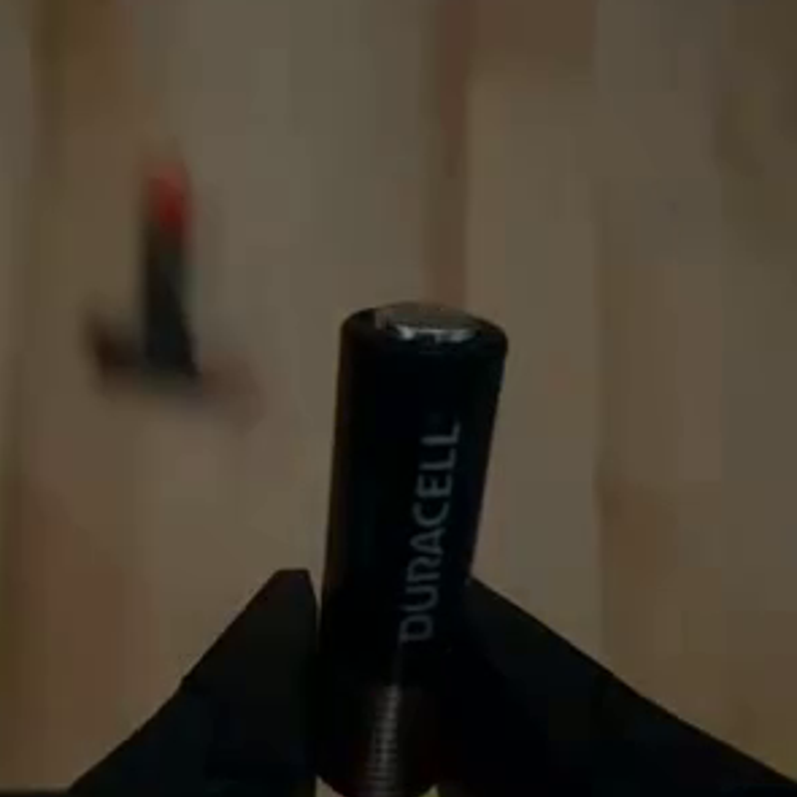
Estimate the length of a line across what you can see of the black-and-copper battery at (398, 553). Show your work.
True size ~ 1.3 cm
Edge pixels: (328, 543), (469, 565)
Apparent size = sqrt((469 - 328)**2 + (565 - 543)**2) = 143 px
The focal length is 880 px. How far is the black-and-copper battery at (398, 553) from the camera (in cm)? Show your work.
Distance from the camera = focal length * true size / apparent size = 880 * 1.3 / 143 = 8.0 cm
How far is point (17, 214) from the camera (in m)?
0.26
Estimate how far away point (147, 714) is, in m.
0.25
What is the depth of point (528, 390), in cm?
28.1
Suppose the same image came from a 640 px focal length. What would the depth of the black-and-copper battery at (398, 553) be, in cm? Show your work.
Distance from the camera = focal length * true size / apparent size = 640 * 1.3 / 143 = 5.8 cm
